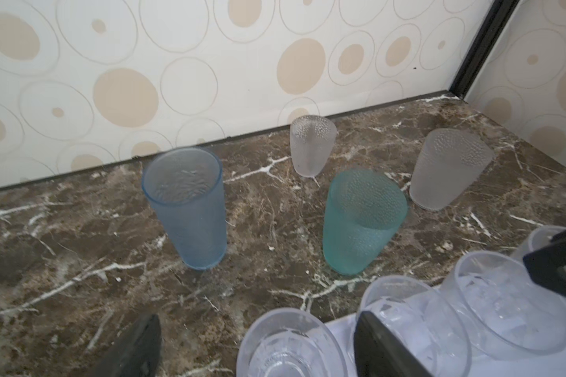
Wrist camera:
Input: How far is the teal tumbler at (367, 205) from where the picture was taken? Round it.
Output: 28 centimetres, roughly.
